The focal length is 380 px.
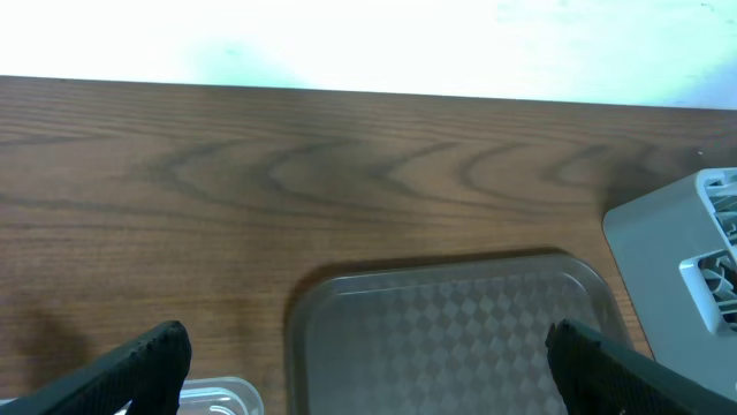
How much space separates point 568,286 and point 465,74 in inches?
9.57

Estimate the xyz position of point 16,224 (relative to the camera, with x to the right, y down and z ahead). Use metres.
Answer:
(-0.274, 0.013, 0.286)

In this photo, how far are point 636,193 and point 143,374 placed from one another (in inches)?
19.85

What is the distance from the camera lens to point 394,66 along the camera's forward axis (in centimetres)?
38.7

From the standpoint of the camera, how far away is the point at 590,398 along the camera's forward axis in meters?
0.082

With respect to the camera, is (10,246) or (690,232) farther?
(690,232)

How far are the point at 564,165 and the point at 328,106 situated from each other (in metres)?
0.274

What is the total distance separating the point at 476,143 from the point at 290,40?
0.219m

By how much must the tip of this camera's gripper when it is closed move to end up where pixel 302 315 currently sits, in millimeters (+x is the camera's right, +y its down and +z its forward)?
(-54, 52, 202)

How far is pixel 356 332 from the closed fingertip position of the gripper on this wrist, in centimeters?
21.6

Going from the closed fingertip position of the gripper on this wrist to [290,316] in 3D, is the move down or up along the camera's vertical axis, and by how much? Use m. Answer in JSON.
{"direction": "down", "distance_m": 0.052}

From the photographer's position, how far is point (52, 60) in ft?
1.092

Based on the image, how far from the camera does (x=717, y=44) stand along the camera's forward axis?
1.346ft

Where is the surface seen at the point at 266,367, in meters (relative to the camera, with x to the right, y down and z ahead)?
(-0.079, 0.119, 0.279)

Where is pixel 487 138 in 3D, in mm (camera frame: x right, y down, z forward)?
(130, -77, 419)

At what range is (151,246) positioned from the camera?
299 millimetres

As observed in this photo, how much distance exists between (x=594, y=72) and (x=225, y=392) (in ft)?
1.613

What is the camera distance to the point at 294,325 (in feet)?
0.960

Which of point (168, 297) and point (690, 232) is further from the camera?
point (690, 232)

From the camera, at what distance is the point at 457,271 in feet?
1.115

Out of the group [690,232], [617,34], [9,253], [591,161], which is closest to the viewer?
[9,253]

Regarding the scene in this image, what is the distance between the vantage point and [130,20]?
1.004 feet

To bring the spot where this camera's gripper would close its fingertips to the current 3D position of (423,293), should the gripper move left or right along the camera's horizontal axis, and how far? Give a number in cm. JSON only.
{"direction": "right", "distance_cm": 4.6}

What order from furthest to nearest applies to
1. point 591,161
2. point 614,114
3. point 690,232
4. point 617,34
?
point 614,114 → point 591,161 → point 617,34 → point 690,232

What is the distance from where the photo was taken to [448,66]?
39.5 centimetres

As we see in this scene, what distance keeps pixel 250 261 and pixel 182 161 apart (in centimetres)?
11.3

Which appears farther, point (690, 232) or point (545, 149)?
point (545, 149)
